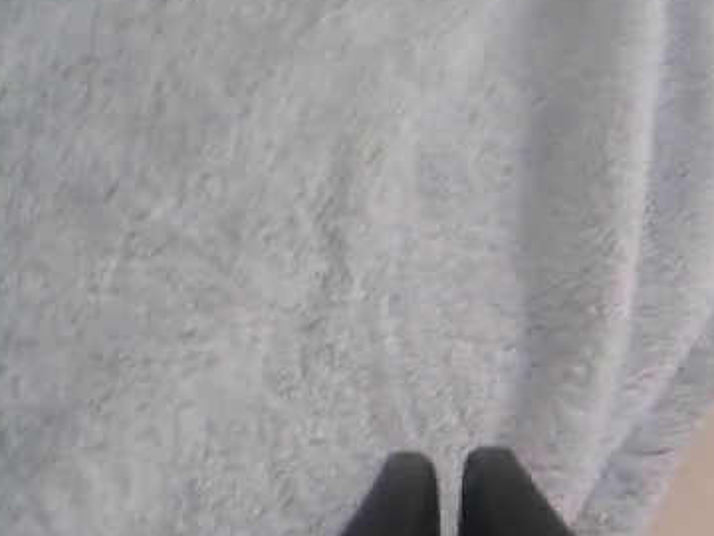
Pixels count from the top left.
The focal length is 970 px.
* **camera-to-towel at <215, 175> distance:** 9 in.
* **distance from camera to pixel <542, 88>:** 11 in.
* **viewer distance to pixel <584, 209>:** 11 in.
